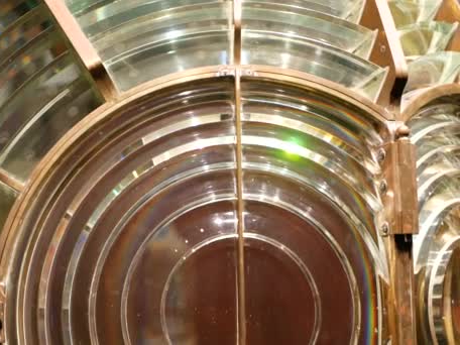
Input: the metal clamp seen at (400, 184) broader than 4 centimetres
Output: yes
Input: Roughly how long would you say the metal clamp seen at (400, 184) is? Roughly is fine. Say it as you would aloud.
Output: eighteen centimetres
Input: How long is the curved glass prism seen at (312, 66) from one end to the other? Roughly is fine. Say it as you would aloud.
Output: twenty-six centimetres
